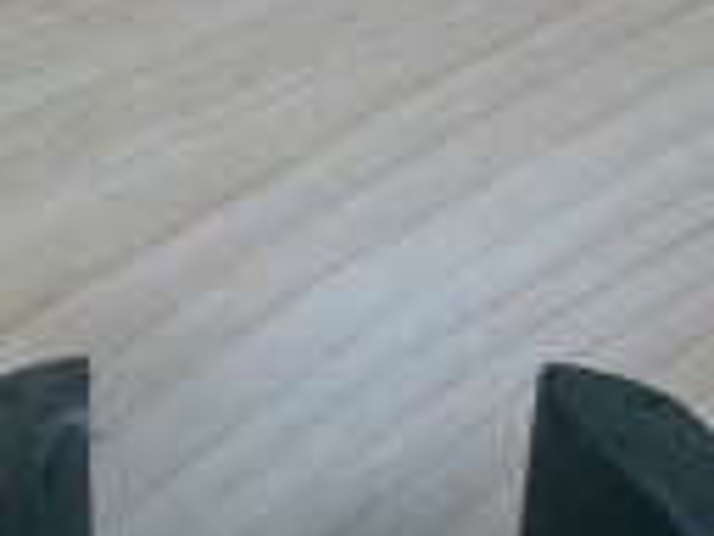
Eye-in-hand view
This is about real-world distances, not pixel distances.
1. Pixel (x=348, y=13) is how far from pixel (x=510, y=203)?
36 mm
2. Along the optical axis, what's the offset from pixel (x=19, y=488) to pixel (x=510, y=203)?
73 mm
3. Of pixel (x=348, y=13) and pixel (x=398, y=410), which sits deeper in the scene?
pixel (x=348, y=13)
4. Distance between pixel (x=599, y=410) and pixel (x=192, y=265) please
58 mm
5. Can you estimate how far pixel (x=19, y=488) is from pixel (x=515, y=471)?
64 mm
6. In terms of distance from the camera, does pixel (x=599, y=410) exceed pixel (x=192, y=265)? Reply YES or NO.
NO
7. Estimate the distance from the camera to pixel (x=515, y=471).
127 mm
